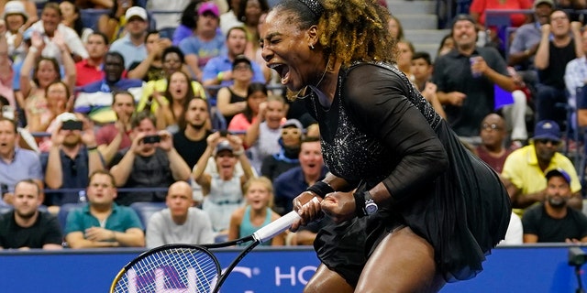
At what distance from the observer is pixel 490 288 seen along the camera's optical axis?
13.8m

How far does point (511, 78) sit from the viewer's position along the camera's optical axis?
20.2 m

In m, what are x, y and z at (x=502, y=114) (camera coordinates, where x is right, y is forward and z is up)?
(1.77, 20.18, 0.27)

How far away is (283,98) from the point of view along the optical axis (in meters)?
19.4

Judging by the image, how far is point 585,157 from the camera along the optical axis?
1905 centimetres

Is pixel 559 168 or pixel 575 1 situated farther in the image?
pixel 575 1

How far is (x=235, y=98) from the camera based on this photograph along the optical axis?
19.7 metres

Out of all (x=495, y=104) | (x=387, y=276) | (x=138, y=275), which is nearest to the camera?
(x=387, y=276)

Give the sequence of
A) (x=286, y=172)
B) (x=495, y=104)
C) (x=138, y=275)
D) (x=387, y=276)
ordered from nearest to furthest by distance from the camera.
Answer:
1. (x=387, y=276)
2. (x=138, y=275)
3. (x=286, y=172)
4. (x=495, y=104)

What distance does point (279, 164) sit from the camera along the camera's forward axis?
688 inches

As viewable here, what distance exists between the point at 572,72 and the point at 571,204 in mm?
3635

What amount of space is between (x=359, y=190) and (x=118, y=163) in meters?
8.86

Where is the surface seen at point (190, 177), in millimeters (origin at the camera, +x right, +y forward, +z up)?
(-759, 17474, -226)

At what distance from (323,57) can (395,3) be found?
16.6 metres

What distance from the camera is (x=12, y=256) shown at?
44.5ft

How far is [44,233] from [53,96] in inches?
147

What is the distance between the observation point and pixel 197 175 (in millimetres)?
17350

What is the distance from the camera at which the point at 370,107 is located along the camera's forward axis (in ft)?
27.0

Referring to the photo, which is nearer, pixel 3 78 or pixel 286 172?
pixel 286 172

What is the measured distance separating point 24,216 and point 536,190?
4.09m

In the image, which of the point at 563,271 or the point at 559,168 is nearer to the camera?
the point at 563,271

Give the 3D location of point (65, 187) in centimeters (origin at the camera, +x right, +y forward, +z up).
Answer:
(-169, 1758, -30)

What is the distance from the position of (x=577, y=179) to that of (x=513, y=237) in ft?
6.74
